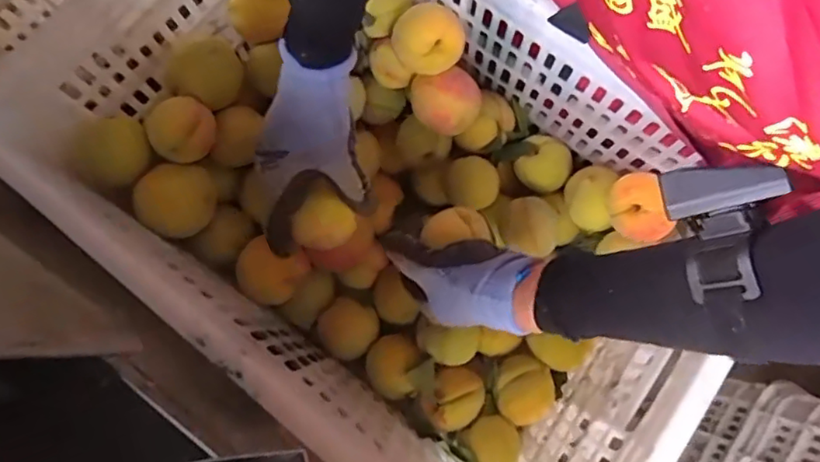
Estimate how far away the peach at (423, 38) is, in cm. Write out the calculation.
Endpoints: (390, 38), (466, 38)
Physical size ≈ 6.8 cm
Size in the image = 466 - 390 = 76 px
Focal length ≈ 590 px
Depth = focal length × physical size / size in the image = 590 × 6.8 / 76 = 52.8 cm
